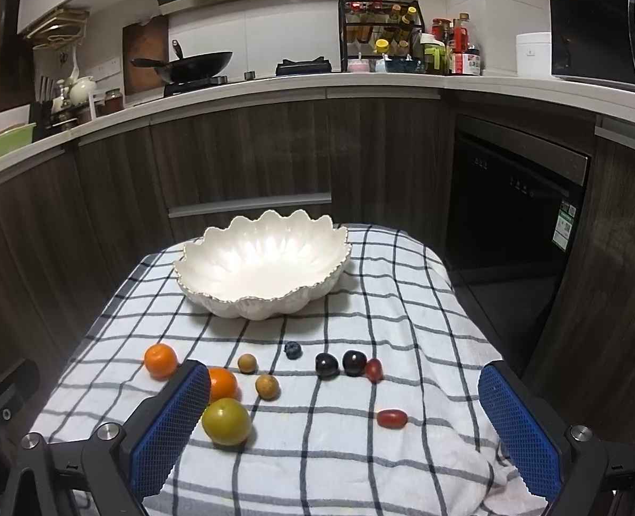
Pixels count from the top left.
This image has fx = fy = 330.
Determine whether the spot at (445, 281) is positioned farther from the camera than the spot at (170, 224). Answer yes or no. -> No.
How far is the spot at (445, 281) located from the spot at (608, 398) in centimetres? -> 34.0
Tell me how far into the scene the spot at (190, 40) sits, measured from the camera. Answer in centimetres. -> 123.3
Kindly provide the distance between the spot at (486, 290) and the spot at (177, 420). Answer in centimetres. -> 88.5
